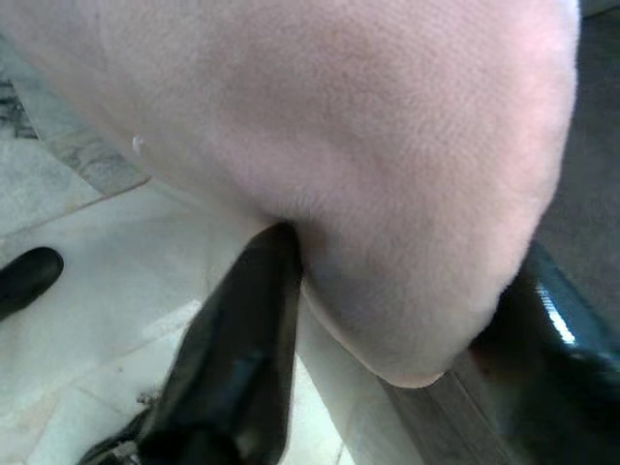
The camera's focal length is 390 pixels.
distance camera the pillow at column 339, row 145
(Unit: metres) Around 0.066 metres.
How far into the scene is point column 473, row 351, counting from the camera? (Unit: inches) It's about 2.7 inches away.
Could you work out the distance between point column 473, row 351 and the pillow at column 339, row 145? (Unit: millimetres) roughly 43 millimetres
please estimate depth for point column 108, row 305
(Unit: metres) Roughly 0.612 metres from the viewpoint.
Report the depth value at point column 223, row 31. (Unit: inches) Somewhere near 2.5 inches.
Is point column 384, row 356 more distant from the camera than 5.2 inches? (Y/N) N
